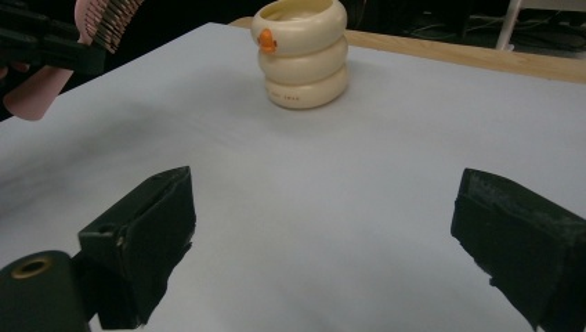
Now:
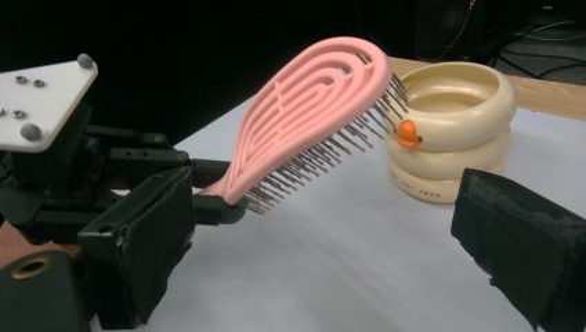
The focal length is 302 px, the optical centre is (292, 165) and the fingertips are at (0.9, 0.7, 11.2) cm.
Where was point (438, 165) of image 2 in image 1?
[295, 70]
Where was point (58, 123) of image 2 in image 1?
out of view
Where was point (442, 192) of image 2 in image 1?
[302, 96]
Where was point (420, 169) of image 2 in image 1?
[283, 76]
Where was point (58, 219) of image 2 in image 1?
out of view
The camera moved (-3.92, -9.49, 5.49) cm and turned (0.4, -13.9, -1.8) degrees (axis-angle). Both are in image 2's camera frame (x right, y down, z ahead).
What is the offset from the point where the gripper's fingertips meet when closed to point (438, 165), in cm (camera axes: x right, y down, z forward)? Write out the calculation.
Same point in image 1: (295, 70)
Lens distortion: small
With the camera's turn undone = (295, 70) rotated by (-0.4, 13.9, 1.8) degrees = (373, 70)
Disparity in y = 70 - 165 = -95 px
Pixels from centre = 70 - 165 = -95 px
Depth = (focal length * move down - pixels from centre * move ahead) / disparity = (302 * (-9.49) - (-95) * 5.49) / (-95) = (-2865.98 - (-521.55)) / (-95) = -2344.43 / (-95) = 24.7 cm
Right of the camera: about 12.1 cm
Down from the camera: about 0.0 cm
Offset = (right, down, depth) - fingertips = (12.1, 0.0, 24.7) - (0.9, 0.7, 11.2) = (11.2, -0.7, 13.5) cm
Between the fingers? no
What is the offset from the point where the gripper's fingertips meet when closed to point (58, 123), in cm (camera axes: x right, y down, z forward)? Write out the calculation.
Same point in image 1: out of view, so can't triangulate
Depth: about 13.9 cm
Right of the camera = (x - centre x) * depth / focal length = (58 - 292) * 13.9 / 302 = -10.8 cm
Down from the camera = (y - centre y) * depth / focal length = (123 - 165) * 13.9 / 302 = -1.9 cm
Offset = (right, down, depth) - fingertips = (-10.8, -1.9, 13.9) - (0.9, 0.7, 11.2) = (-11.7, -2.6, 2.7) cm
Between the fingers? no
